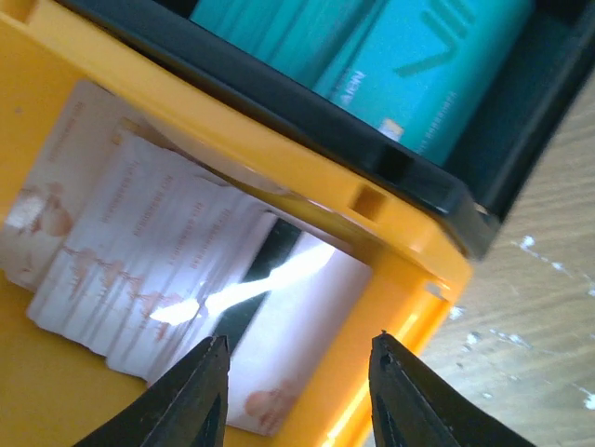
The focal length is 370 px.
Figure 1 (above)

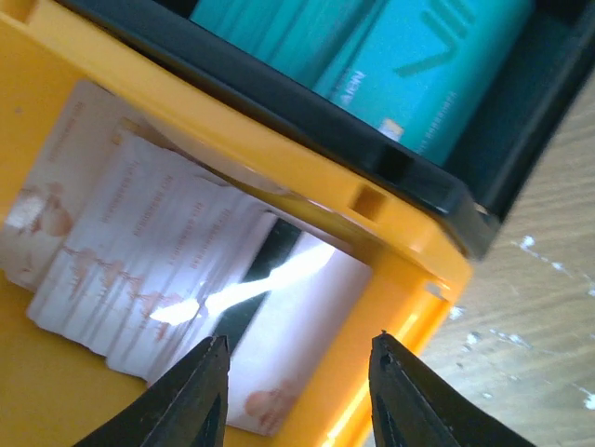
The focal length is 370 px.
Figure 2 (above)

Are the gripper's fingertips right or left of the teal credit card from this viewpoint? left
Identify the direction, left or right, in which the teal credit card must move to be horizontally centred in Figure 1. left
